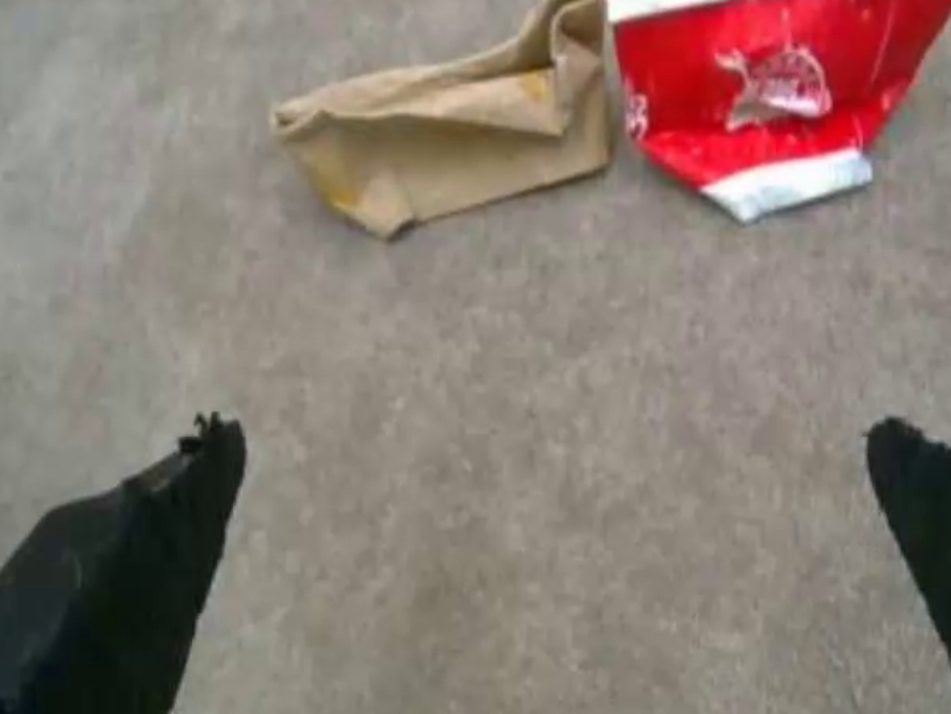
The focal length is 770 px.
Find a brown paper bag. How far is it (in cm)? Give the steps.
Location: (397, 147)
Endpoints: (320, 192), (602, 63)
Apparent span = sqrt((602 - 320)^2 + (192 - 63)^2) = 310 px
True span: about 16.4 cm
Depth = focal length * true span / apparent span = 770 * 16.4 / 310 = 40.7 cm
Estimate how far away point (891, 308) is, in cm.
34.9
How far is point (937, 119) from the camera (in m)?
0.392
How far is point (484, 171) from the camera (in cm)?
42.3
